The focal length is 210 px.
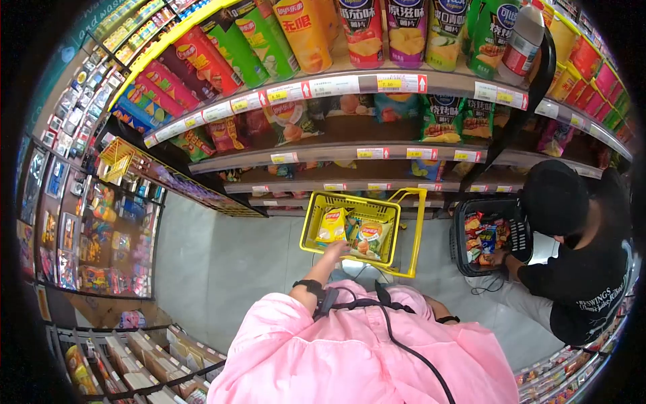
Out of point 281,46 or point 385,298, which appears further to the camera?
point 385,298

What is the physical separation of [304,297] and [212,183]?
0.92 metres

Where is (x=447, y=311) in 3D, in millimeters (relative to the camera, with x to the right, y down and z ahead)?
(327, 299, 463)

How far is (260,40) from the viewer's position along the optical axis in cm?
25.0

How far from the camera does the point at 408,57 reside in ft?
0.92

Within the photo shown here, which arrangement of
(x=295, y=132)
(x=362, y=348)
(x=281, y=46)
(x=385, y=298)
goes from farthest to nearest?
1. (x=295, y=132)
2. (x=385, y=298)
3. (x=281, y=46)
4. (x=362, y=348)

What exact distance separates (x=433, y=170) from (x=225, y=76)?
74.4 cm

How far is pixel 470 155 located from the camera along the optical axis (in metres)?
0.52

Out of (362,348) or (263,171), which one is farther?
(263,171)

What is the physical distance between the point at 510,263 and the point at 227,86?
117.8 centimetres

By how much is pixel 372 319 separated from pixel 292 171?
728mm

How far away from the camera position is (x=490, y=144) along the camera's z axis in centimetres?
48.5

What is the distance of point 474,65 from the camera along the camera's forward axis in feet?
0.84

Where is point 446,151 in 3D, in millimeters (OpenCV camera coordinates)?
(481, -228, 745)

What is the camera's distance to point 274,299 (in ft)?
1.17

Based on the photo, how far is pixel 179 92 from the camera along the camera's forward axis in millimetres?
338

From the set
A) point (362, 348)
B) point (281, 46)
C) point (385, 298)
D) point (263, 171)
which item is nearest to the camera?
point (362, 348)

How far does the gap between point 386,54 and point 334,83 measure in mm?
120

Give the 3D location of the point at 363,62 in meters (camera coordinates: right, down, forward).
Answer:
(0.059, -0.262, 0.309)

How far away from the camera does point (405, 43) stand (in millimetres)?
245

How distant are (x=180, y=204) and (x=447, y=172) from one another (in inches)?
95.42

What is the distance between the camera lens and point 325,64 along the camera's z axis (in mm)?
323
